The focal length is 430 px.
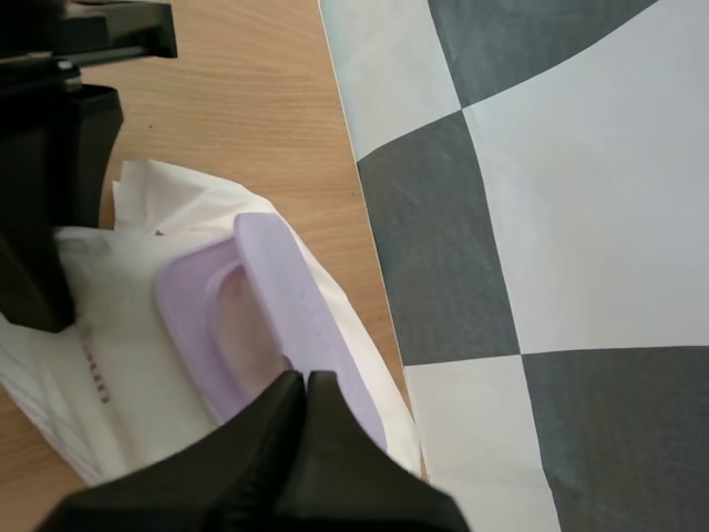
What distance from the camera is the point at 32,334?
0.15 meters

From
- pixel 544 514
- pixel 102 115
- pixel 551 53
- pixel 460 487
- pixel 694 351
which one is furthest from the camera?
pixel 460 487

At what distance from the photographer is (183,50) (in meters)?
0.23

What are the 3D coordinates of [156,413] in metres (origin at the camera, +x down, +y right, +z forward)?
(0.049, -0.068, 0.144)

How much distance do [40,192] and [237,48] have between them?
0.19 m

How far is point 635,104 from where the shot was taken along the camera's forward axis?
197 millimetres

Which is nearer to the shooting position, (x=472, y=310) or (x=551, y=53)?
(x=551, y=53)

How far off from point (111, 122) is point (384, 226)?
0.680 feet

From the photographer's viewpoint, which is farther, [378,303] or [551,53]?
[378,303]

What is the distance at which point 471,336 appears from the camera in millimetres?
277

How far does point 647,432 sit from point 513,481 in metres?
0.09

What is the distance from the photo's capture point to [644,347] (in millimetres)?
195

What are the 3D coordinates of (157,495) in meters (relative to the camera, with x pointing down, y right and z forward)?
(0.027, -0.023, 0.050)

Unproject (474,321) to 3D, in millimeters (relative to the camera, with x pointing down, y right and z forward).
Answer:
(33, 75, 274)

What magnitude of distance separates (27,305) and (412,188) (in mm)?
226

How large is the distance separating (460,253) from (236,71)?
17.9 cm

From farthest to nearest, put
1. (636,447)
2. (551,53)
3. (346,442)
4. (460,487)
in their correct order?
(460,487) > (551,53) > (636,447) > (346,442)

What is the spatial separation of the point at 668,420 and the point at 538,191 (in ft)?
0.42

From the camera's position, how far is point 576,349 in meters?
0.23

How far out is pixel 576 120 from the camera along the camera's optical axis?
21.9 cm

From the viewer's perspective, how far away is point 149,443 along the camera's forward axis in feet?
0.47

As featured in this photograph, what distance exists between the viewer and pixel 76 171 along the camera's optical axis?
0.396ft

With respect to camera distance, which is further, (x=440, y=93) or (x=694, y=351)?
(x=440, y=93)
